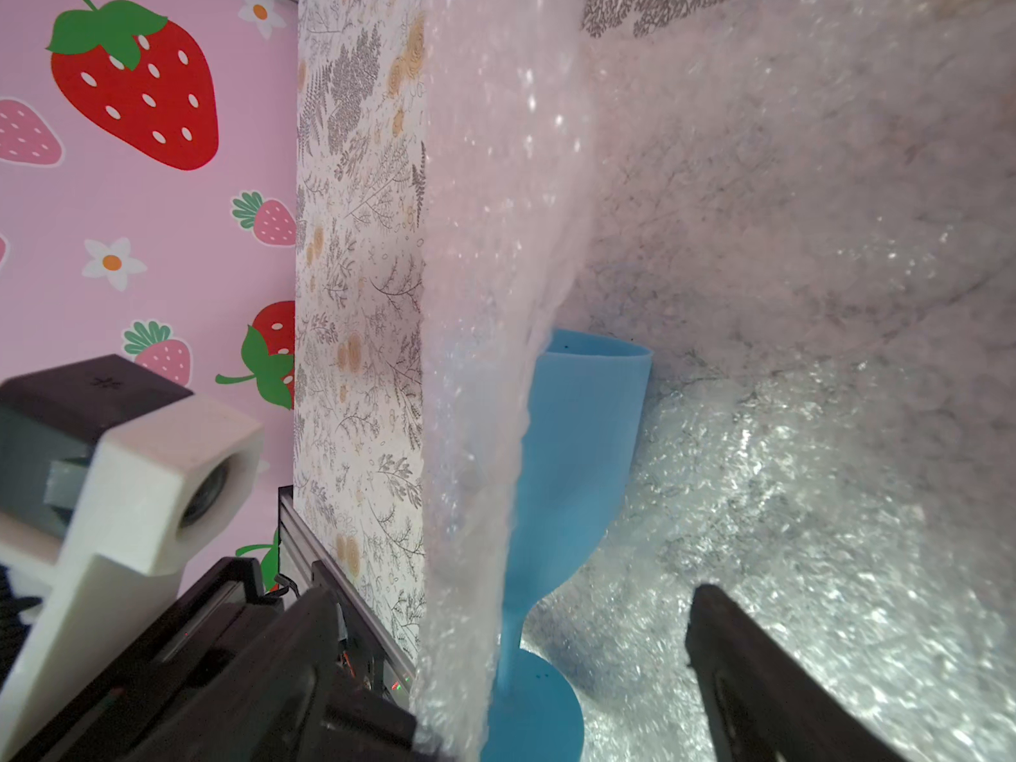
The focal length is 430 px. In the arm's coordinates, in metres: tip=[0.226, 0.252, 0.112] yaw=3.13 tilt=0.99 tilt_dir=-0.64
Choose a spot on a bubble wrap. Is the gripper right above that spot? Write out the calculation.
Bubble wrap: pixel (835, 458)
Going straight down, the gripper lands at: (729, 527)
Error right in the image ≈ 0.034 m
Error up in the image ≈ 0.027 m
Image right, in the arm's axes = (cos(yaw), sin(yaw)) = (cos(3.13), sin(3.13)) = (-1.000, 0.012)
Image up, in the arm's axes = (-sin(yaw), cos(yaw)) = (-0.012, -1.000)
Move = error right × image right + error up × image up = 0.034 × (-1.000, 0.012) + 0.027 × (-0.012, -1.000) = (-0.034, -0.027) m
New position = tip + move = (0.226, 0.252) + (-0.034, -0.027) = (0.192, 0.225) m
Distance to move = √((-0.034)² + (-0.027)²) = 0.043 m
Lined up (within 0.02 m)? 0.043 ≥ 0.02, so no
